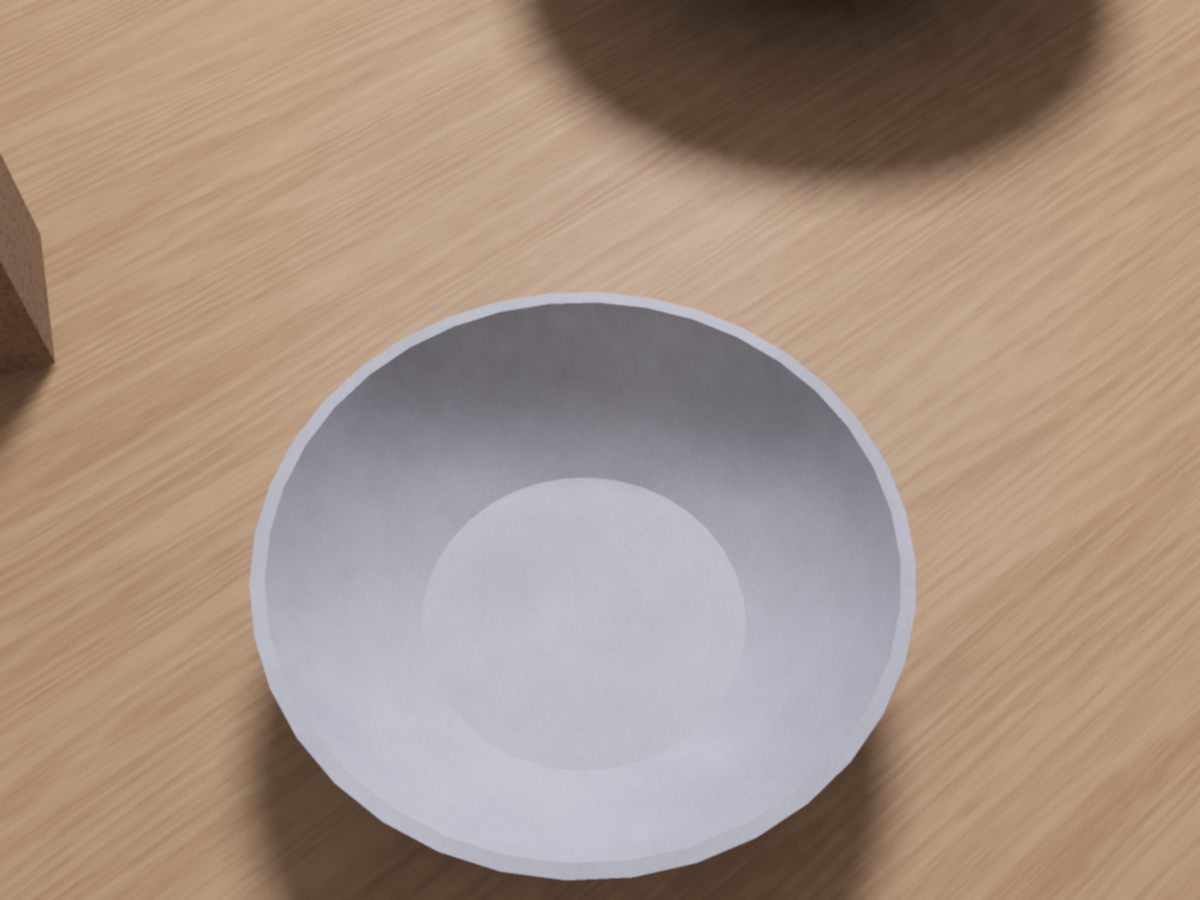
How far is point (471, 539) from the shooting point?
0.31 meters

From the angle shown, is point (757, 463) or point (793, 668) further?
point (757, 463)

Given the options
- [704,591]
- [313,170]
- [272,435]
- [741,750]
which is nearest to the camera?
[741,750]

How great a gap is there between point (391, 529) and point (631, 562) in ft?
0.18

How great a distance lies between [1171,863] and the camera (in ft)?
0.91

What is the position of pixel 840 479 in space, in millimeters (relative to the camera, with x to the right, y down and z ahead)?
(53, 6, 295)

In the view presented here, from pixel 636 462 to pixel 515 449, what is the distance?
29 millimetres

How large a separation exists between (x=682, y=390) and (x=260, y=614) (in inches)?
4.33

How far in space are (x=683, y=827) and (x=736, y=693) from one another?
41 millimetres

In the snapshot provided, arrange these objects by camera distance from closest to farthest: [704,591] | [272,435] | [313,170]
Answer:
[704,591], [272,435], [313,170]

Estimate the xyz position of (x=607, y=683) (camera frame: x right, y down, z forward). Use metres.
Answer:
(0.002, 0.051, 0.292)

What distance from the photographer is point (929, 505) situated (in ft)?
1.06

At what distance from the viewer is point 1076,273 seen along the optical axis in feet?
1.19

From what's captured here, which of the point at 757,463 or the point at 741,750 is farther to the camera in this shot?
the point at 757,463

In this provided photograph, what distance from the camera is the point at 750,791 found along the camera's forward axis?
0.26m

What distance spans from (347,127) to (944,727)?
235mm

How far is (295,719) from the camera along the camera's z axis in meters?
0.25

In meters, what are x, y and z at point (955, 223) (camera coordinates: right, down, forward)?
(0.098, -0.063, 0.373)

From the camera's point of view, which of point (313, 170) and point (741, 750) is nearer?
point (741, 750)

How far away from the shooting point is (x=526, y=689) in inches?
11.46

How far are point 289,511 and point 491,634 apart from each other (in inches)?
2.05

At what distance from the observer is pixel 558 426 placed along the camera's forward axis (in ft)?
1.05

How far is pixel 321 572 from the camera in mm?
288
